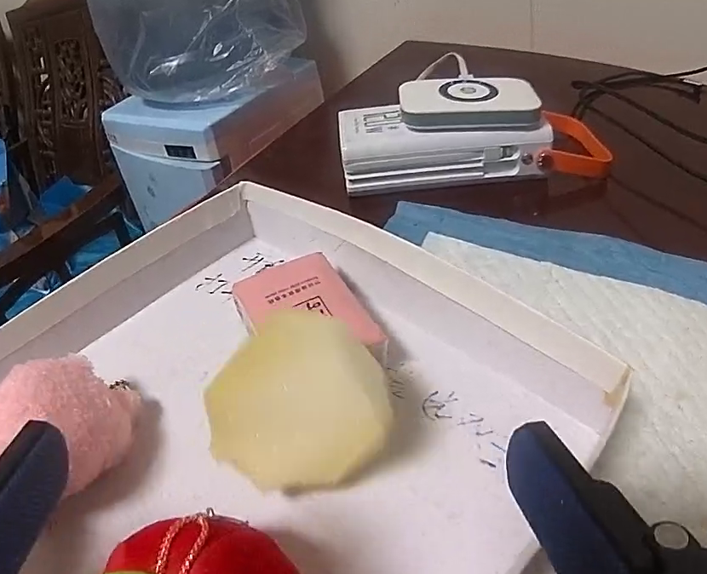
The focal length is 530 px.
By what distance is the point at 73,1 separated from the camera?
87.6 cm

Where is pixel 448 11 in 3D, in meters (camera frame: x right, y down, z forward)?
(0.137, -0.367, 0.631)

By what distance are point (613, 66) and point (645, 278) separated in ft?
1.29

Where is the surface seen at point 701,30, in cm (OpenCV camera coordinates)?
(42.5, -29.3, 46.7)

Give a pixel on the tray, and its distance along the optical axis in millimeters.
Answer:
(617,378), 185 millimeters

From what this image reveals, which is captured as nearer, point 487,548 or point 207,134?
point 487,548

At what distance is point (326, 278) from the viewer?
255mm

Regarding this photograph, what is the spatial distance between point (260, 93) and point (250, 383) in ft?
1.85

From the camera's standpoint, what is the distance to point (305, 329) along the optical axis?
0.670ft

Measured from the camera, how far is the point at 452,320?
0.24 meters

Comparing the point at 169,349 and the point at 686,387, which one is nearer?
the point at 686,387

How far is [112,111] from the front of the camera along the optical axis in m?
0.72

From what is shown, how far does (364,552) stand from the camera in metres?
0.18

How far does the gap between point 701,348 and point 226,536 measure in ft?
0.78

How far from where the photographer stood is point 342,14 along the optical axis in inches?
28.06

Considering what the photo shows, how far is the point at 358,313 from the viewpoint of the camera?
23.7 centimetres

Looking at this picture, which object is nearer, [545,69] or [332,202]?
[332,202]

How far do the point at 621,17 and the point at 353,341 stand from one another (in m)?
0.57
